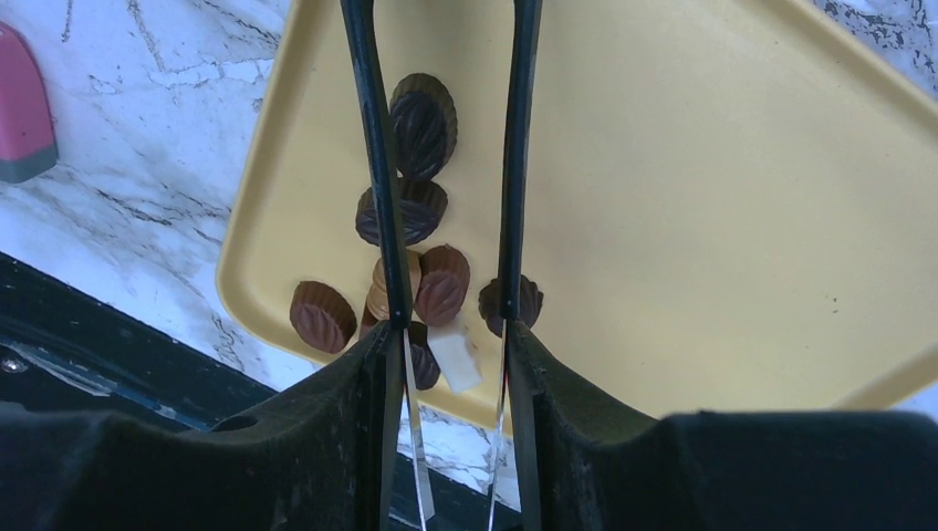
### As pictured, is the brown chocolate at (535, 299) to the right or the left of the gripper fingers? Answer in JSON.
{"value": "right"}

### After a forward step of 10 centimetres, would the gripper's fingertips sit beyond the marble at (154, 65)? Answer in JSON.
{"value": true}

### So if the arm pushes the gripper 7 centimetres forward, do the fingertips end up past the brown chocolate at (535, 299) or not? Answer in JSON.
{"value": true}

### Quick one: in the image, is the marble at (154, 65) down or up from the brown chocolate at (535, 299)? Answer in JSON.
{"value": "up"}

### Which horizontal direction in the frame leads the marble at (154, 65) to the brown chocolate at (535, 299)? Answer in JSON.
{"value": "right"}

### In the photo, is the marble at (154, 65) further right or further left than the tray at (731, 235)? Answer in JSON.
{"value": "left"}

